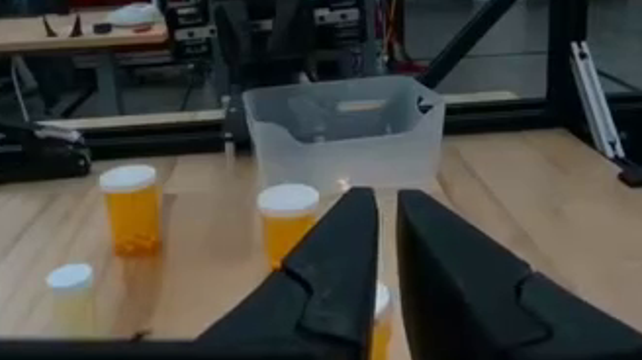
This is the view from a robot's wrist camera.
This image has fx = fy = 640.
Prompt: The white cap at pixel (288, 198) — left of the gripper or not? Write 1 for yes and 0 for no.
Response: 1

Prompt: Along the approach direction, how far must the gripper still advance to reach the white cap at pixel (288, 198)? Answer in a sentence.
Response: Only counting the approach direction, the white cap at pixel (288, 198) is forward of the fingertip plane by 12.5 inches.

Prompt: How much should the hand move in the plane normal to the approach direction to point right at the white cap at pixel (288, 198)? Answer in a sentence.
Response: In gripper coordinates, pointing the fingers straight at the white cap at pixel (288, 198) calls for a shift of 1.9 inches left and 6.3 inches down.

